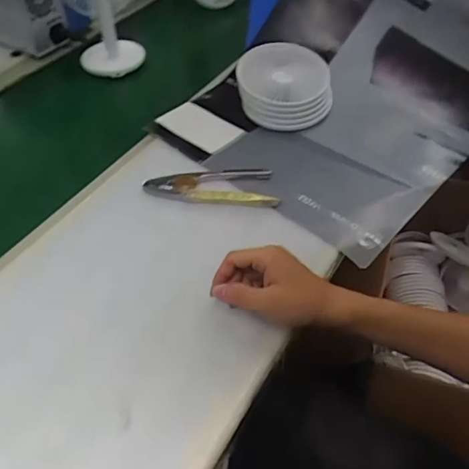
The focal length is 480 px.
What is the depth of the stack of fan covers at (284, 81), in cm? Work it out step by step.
Opposite edges: (237, 87), (331, 88)
Real span parallel to the image plane ~ 13.7 cm
Span in the image = sqrt((331 - 237)**2 + (88 - 87)**2) = 94 px
Distance from the camera = focal length * real span / span in the image = 480 * 13.7 / 94 = 70.0 cm
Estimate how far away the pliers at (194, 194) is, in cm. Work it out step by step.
Opposite edges: (145, 191), (277, 198)
Real span parallel to the image plane ~ 17.0 cm
Span in the image = sqrt((277 - 145)**2 + (198 - 191)**2) = 132 px
Distance from the camera = focal length * real span / span in the image = 480 * 17.0 / 132 = 61.8 cm
